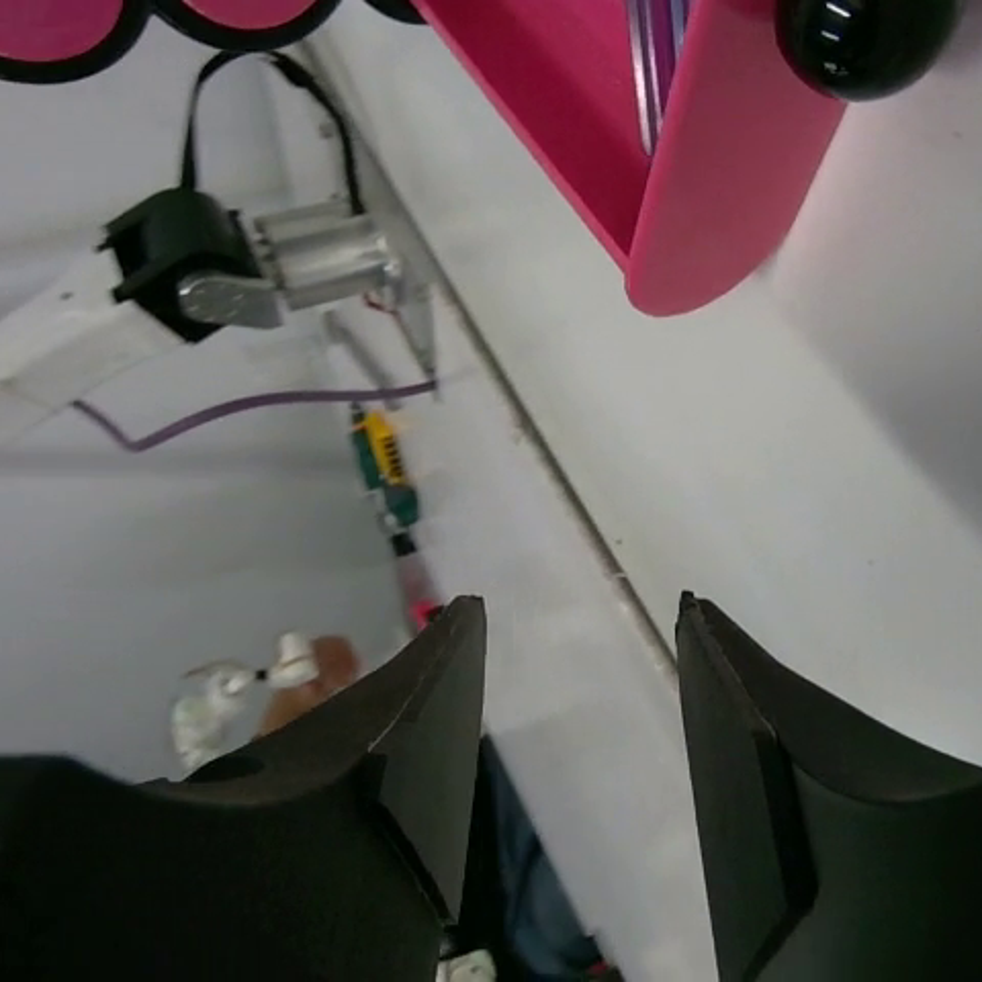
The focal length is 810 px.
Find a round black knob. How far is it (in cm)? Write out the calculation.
Location: (856, 50)
Edge pixels: (782, 50), (940, 50)
Apparent size = 940 - 782 = 158 px
True size ≈ 2.6 cm
Distance = focal length · true size / apparent size = 810 · 2.6 / 158 = 13.3 cm
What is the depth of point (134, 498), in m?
1.20
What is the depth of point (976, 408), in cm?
17.5
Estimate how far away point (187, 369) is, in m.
1.05
